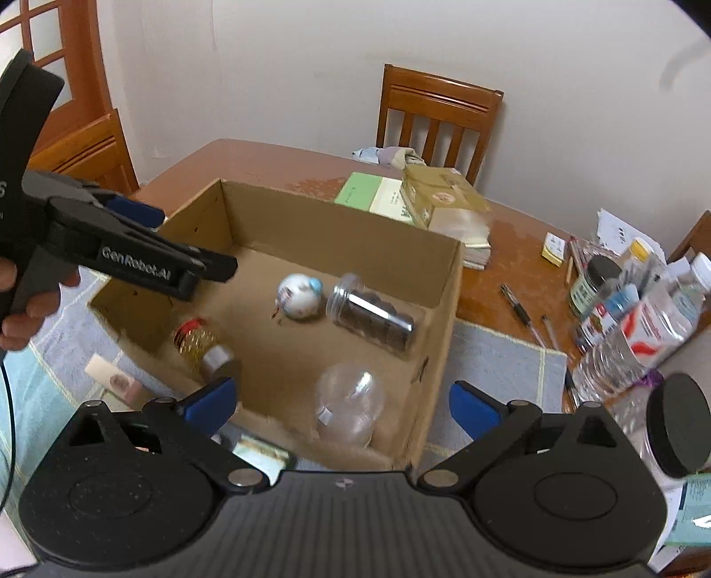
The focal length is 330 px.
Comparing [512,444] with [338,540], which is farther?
[512,444]

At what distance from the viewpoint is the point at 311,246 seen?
0.381m

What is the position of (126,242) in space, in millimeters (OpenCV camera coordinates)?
(-90, -26, 113)

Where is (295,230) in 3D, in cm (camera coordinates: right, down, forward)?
(-5.6, -8.7, 37.2)

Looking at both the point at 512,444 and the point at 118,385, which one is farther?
the point at 118,385

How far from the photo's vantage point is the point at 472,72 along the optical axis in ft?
2.609

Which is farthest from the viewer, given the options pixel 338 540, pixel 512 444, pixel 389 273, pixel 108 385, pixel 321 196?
pixel 321 196

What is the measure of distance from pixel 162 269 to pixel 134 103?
200.4 cm

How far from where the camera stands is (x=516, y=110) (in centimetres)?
82.0

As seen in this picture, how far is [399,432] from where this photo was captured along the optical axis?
0.279 meters

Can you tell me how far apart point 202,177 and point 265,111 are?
81.8cm

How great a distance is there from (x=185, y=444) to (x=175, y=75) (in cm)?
174.6

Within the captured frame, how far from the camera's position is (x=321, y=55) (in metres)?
0.927

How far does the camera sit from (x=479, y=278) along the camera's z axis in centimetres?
42.9

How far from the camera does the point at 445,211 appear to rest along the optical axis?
1.268ft

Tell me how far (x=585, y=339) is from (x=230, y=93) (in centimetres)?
149.0

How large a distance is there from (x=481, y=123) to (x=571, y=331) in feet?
2.563

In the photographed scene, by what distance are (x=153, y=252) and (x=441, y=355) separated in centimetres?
18.6

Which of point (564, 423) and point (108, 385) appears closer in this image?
point (564, 423)

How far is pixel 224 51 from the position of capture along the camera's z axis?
39.50 inches

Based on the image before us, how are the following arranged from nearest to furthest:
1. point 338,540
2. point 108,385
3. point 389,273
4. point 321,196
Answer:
point 338,540 < point 108,385 < point 389,273 < point 321,196

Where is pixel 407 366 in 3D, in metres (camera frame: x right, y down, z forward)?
(0.065, 0.062, 0.335)

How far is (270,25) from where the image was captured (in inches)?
34.50
